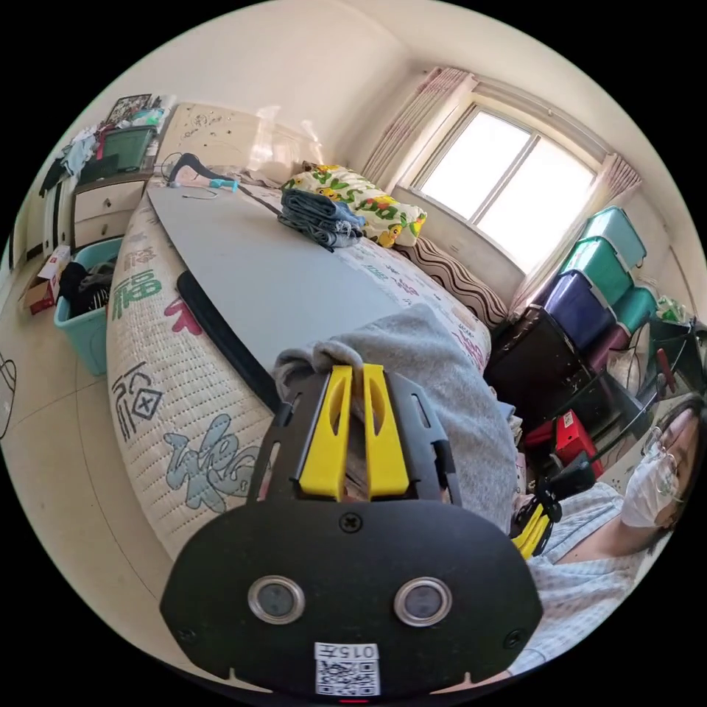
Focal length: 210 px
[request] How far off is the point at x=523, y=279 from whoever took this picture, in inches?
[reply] about 58.1 inches
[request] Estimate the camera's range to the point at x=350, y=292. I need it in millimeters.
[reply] about 493 millimeters
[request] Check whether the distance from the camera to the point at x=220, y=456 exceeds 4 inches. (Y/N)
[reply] Y
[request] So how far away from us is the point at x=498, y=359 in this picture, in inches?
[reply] about 50.2 inches
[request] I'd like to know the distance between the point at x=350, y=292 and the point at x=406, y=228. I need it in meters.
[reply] about 1.373 meters
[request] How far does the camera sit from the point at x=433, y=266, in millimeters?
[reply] about 1611 millimeters
